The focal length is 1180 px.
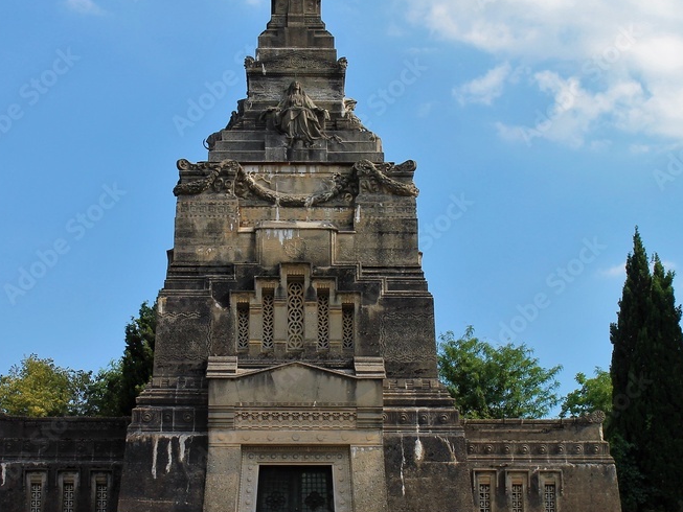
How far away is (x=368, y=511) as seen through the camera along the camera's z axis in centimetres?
2450

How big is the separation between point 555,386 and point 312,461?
2565 centimetres

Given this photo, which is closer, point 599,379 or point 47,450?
point 47,450

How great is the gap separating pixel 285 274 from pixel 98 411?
69.7 ft

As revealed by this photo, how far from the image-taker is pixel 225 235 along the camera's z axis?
28290 millimetres

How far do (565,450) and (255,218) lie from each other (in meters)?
9.32

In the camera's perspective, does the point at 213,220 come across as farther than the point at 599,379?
No

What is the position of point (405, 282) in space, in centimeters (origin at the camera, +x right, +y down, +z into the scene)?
(151, 63, 2806)

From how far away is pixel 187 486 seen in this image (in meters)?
24.7

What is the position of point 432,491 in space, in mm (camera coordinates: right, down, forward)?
(1926, 4995, 24984)

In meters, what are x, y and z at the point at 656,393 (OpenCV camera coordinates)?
(10.07, 4.41, 38.12)

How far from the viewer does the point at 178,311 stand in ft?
89.2

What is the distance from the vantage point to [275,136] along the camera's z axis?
3023 cm

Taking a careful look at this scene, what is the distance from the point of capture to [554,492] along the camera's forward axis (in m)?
28.1

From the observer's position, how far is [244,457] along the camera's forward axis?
25.3 m

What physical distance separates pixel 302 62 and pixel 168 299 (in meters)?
8.52

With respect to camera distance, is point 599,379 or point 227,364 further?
point 599,379

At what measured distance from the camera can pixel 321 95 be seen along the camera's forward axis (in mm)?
31649

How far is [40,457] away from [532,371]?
82.7 ft

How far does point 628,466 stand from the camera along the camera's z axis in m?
37.7

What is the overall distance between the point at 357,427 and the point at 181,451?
382 cm
